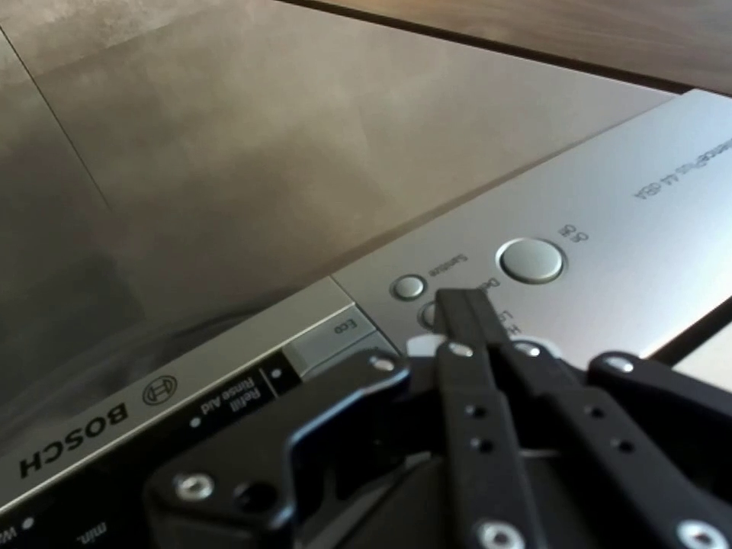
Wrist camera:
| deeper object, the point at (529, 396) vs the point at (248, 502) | The point at (529, 396) |
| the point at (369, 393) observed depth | 4 in |
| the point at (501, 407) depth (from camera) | 4 in |
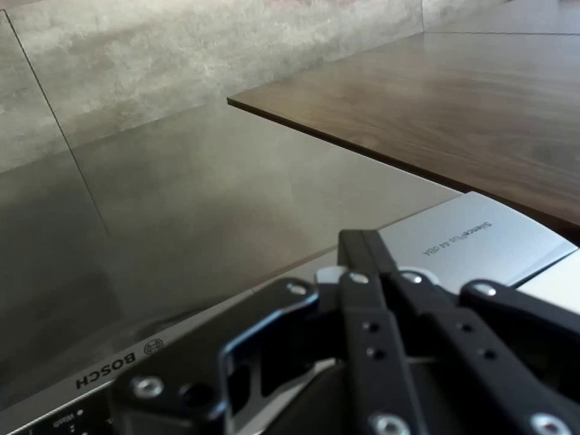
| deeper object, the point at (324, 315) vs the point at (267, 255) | The point at (267, 255) |
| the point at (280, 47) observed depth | 42 in |
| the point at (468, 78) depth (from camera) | 25 in |
